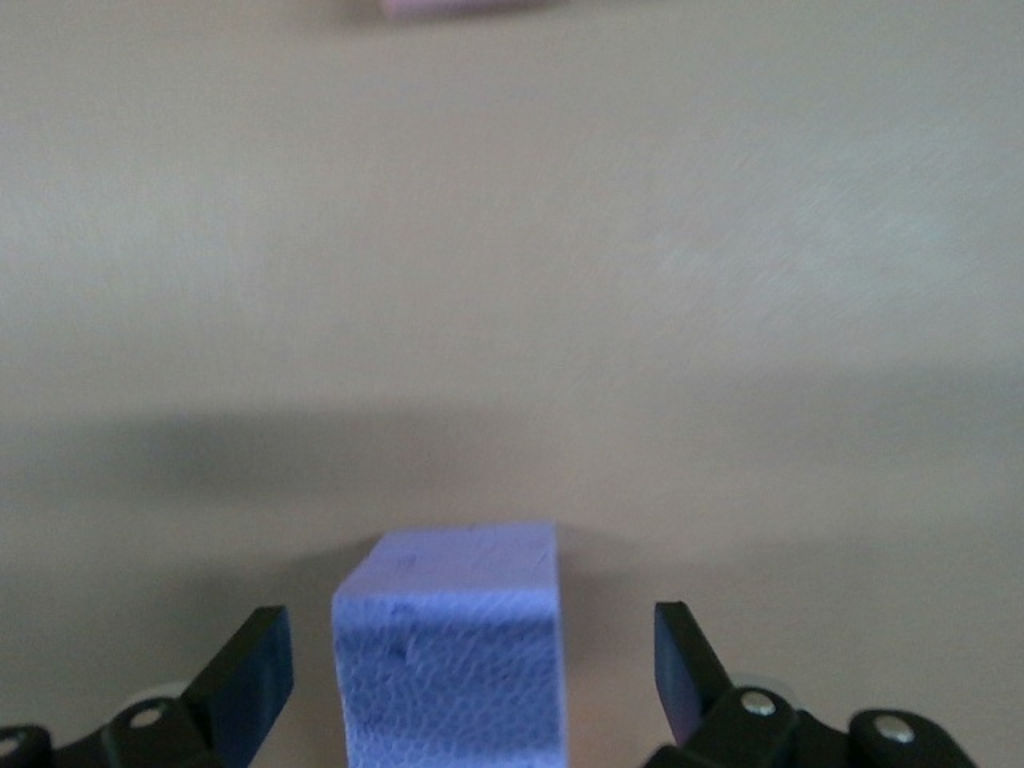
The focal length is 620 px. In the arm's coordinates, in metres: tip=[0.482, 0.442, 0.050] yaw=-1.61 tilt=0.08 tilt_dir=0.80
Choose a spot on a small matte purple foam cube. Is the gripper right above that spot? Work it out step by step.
Small matte purple foam cube: pixel (452, 648)
Where the gripper would land: (474, 611)
Error right in the picture ≈ -0.005 m
Error up in the picture ≈ -0.007 m
Picture right, in the arm's axes = (cos(yaw), sin(yaw)) = (cos(-1.61), sin(-1.61)) = (-0.039, -0.999)
Picture up, in the arm's axes = (-sin(yaw), cos(yaw)) = (0.999, -0.039)
Move = error right · picture right + error up · picture up = -0.005 · (-0.039, -0.999) + (-0.007) · (0.999, -0.039) = (-0.007, 0.005) m
Target = tip + move = (0.482, 0.442) + (-0.007, 0.005) = (0.475, 0.447) m
Distance to move = √((-0.007)² + 0.005²) = 0.009 m
Lined up (within 0.02 m)? 0.009 < 0.02, so yes
